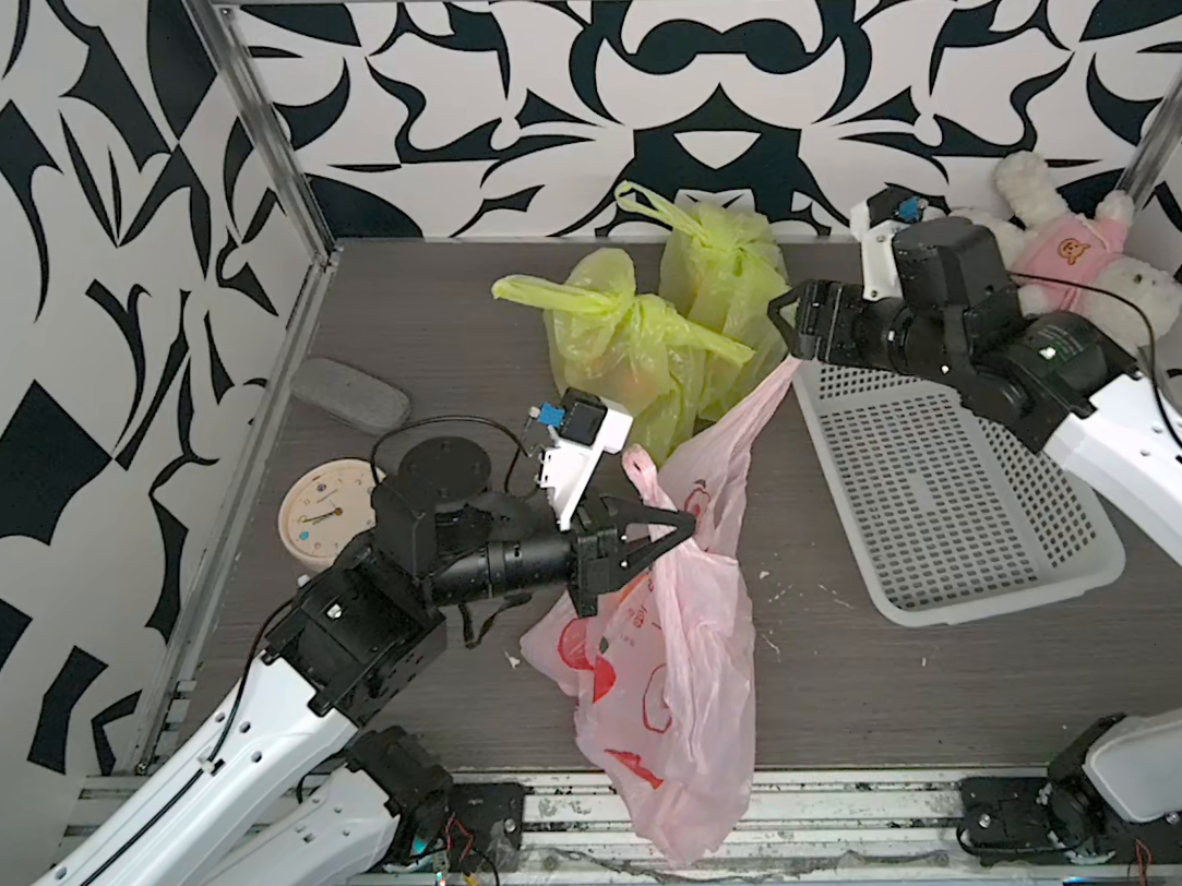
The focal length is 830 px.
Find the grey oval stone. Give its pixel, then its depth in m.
(373, 406), 1.008 m
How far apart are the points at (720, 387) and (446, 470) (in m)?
0.51
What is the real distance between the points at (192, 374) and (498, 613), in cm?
57.5
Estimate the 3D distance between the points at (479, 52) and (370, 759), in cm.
76.9
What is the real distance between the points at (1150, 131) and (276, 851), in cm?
123.8
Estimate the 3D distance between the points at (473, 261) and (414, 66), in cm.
29.8
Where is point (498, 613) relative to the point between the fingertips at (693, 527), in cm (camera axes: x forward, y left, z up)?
-1.7, 14.5, -6.0
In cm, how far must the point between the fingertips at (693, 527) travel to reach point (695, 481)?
18.4
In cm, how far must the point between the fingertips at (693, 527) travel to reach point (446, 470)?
20.3
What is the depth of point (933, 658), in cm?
85.1
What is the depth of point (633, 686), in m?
0.71
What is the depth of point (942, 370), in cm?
58.5
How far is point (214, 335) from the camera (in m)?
1.00
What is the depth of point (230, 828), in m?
0.45
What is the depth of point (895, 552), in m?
0.92
